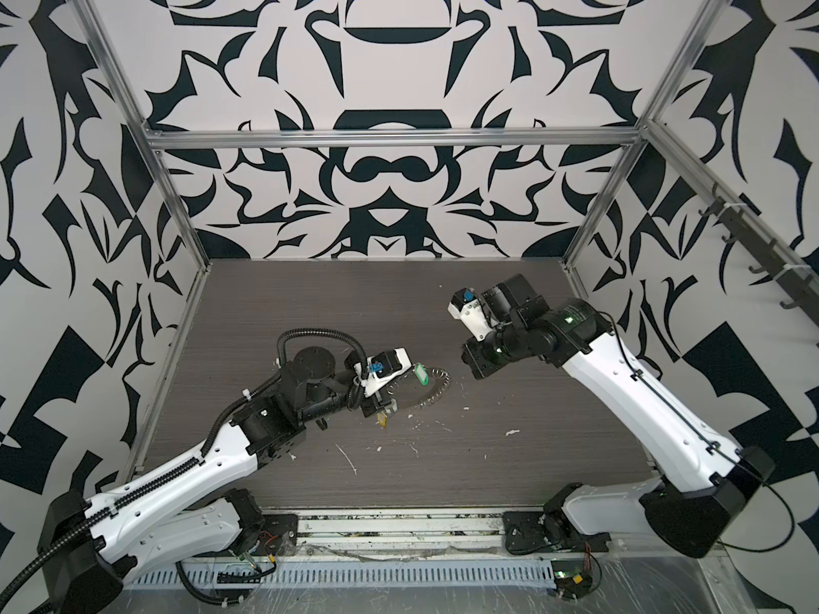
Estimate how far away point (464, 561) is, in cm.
72.9
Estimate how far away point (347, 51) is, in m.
0.816
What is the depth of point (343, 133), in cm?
94.4
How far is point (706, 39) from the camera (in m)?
0.774
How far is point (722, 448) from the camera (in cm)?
41.0
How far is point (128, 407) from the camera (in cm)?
90.6
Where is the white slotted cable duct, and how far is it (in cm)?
(509, 572), 71.8 cm
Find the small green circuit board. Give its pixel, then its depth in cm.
(572, 576), 72.0 cm
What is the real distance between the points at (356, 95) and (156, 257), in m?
0.661
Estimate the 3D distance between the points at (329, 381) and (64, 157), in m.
0.659
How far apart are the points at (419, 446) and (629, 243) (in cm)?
75.0
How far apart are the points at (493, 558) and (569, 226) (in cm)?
92.4
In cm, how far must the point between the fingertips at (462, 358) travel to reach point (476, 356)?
10.5
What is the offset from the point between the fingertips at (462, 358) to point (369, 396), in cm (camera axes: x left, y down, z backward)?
17.9, 3.5, 15.2
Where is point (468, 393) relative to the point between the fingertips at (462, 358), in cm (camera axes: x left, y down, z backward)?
-6.2, 11.8, -20.7
